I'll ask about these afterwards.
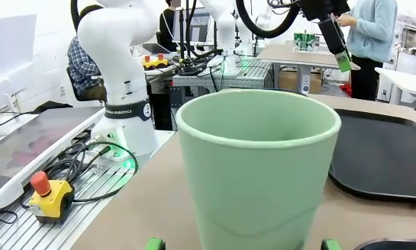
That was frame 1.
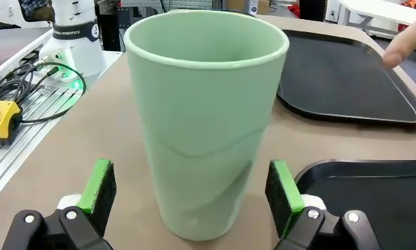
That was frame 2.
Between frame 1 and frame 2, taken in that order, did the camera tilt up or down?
Down.
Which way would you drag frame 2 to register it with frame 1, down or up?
Down.
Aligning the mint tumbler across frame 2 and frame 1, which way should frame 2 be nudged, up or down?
Down.
